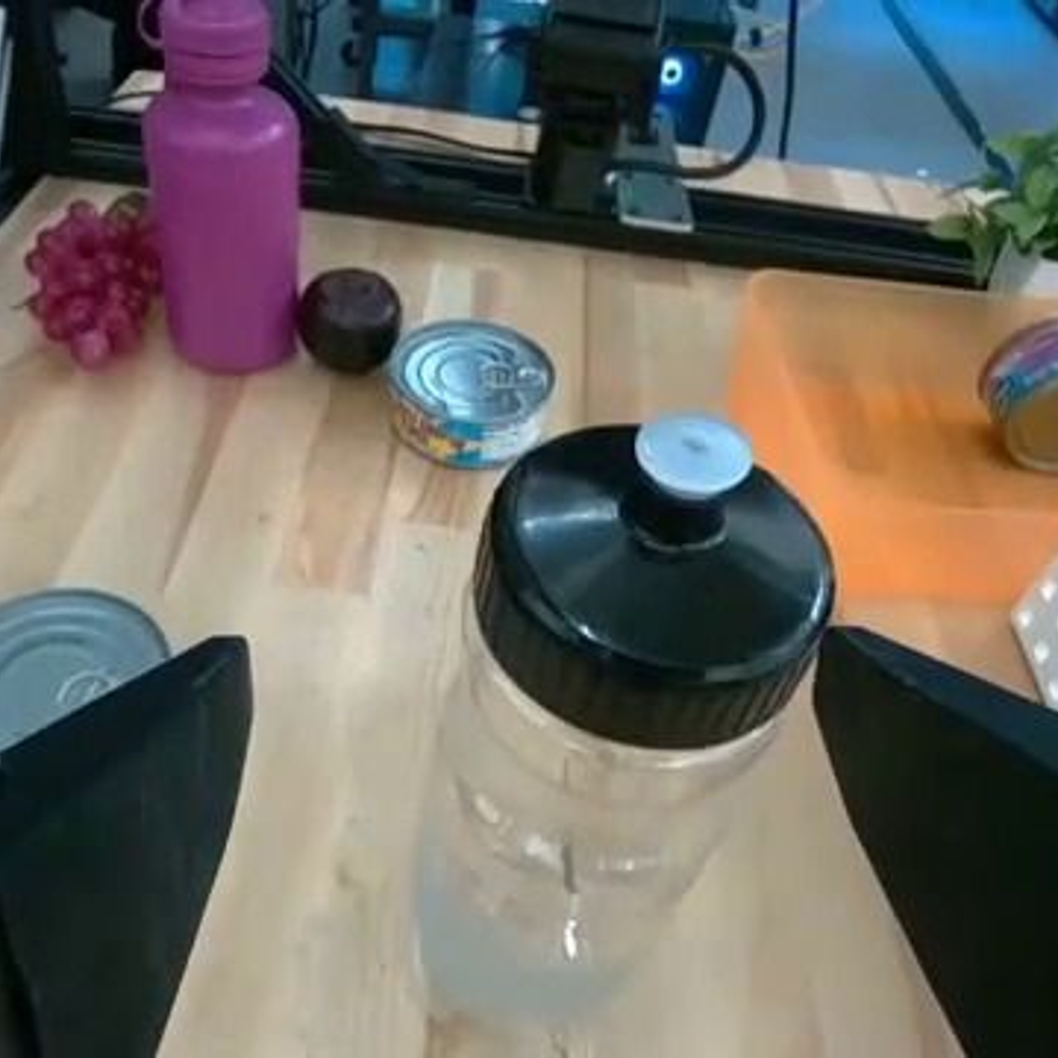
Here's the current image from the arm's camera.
nearest pick (the pink bottle at 218,121, the black lid at 656,577) = The black lid.
camera range to the can at 474,377 = 0.489 metres.
the can at 474,377 measured width = 0.080 metres.
